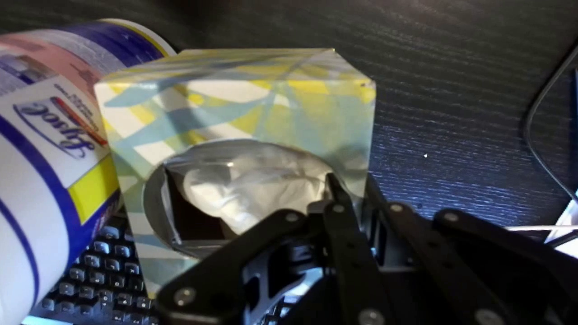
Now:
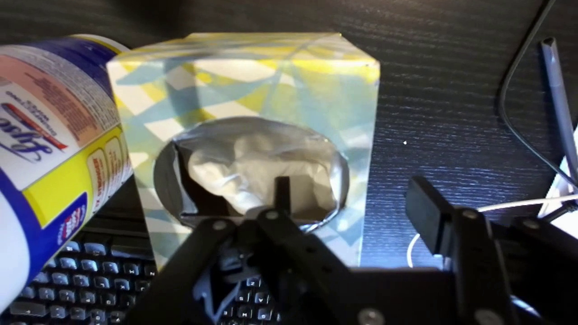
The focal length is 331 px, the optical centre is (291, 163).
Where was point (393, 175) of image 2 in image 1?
[409, 186]
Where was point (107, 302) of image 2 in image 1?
[116, 284]
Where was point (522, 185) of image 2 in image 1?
[535, 207]
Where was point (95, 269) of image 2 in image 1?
[106, 251]
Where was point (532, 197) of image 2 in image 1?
[543, 220]
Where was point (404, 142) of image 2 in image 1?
[425, 155]
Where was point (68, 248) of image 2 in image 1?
hidden
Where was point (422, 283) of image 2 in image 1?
on the gripper
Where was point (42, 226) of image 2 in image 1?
[82, 223]
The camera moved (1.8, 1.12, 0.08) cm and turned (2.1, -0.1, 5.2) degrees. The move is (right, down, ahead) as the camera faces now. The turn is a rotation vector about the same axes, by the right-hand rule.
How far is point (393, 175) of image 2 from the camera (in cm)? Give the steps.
In image 1: (409, 186)
Lens distortion: small
Corrected for the turn = (409, 186) rotated by (-2.1, 0.1, -5.2) degrees = (412, 187)
Parallax in x = 412 - 393 = 19 px
Pixels from centre = 412 - 291 = 121 px
Depth = (focal length * move right - pixels from centre * move ahead) / parallax = (331 * 1.8 - 121 * 0.08) / 19 = (595.8 - 9.68) / 19 = 586.12 / 19 = 30.8 cm
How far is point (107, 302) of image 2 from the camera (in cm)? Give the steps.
In image 1: (116, 284)
Lens distortion: small
Corrected for the turn = (116, 284) rotated by (-2.1, 0.1, -5.2) degrees = (126, 313)
Parallax in x = 126 - 107 = 19 px
Pixels from centre = 126 - 291 = -165 px
Depth = (focal length * move right - pixels from centre * move ahead) / parallax = (331 * 1.8 - (-165) * 0.08) / 19 = (595.8 - (-13.2)) / 19 = 609 / 19 = 32.1 cm
